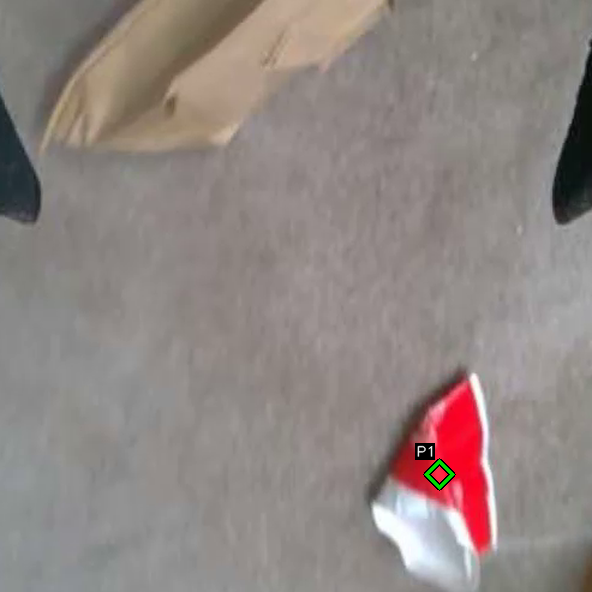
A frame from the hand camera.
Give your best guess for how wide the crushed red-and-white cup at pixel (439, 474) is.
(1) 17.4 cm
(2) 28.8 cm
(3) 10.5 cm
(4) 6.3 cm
3
